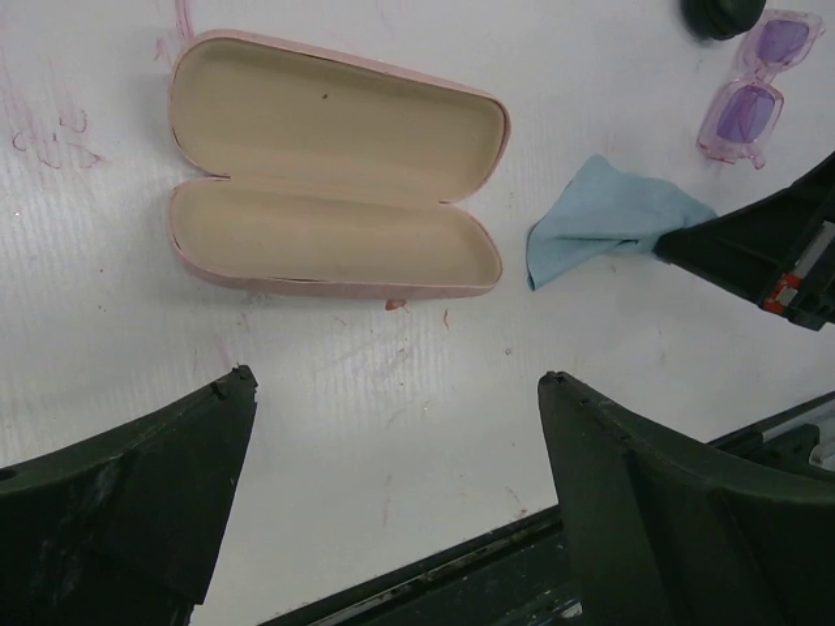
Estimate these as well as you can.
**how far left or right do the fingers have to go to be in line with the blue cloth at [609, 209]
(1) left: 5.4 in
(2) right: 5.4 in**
(2)

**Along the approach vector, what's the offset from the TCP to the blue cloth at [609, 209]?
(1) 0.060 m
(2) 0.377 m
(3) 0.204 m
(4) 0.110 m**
(3)

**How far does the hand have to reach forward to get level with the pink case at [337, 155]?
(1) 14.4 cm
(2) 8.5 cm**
(1)

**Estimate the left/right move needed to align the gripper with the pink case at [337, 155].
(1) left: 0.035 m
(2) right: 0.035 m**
(1)

